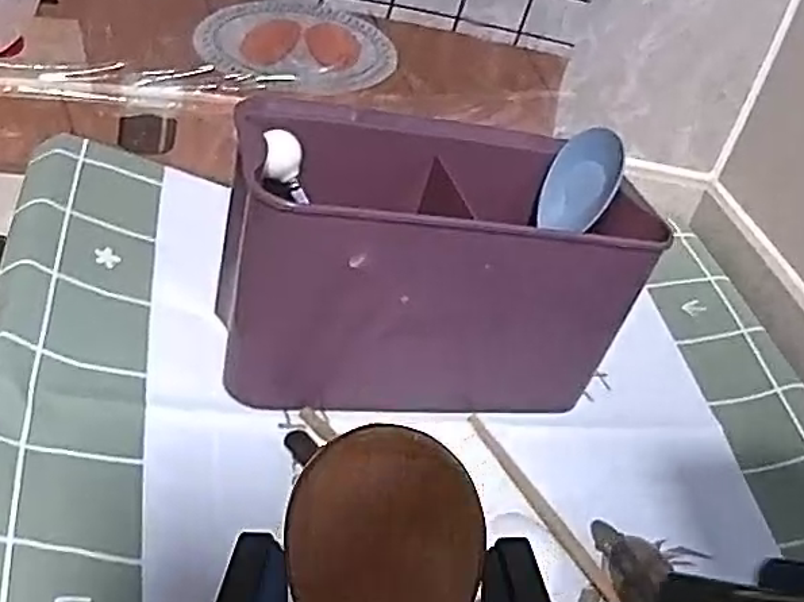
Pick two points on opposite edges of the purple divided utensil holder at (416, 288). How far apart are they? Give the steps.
Actual size ~ 13.6 cm
Edges: (428, 411), (458, 122)
Size in pixels = sqrt((458 - 428)**2 + (411 - 122)**2) = 291 px
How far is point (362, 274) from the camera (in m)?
0.324
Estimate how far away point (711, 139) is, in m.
0.552
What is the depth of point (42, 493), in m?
0.292
